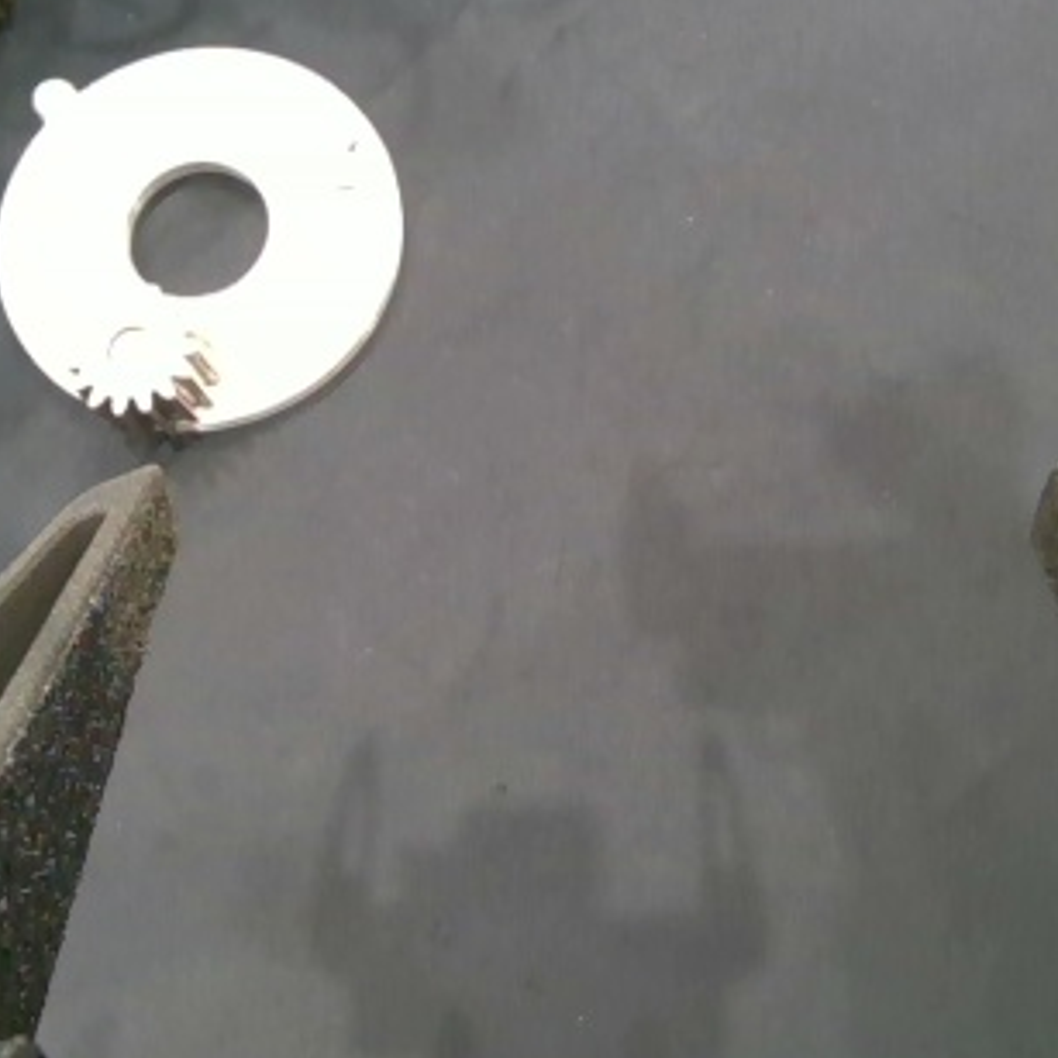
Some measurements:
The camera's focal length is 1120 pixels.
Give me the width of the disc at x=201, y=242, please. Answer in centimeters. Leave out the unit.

13.7

